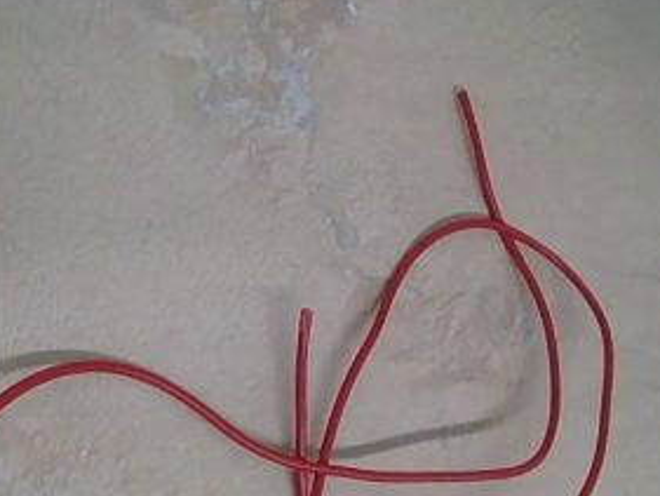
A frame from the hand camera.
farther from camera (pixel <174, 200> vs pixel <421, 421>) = pixel <421, 421>
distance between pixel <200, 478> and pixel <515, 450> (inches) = 4.9
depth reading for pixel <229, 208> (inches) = 10.7
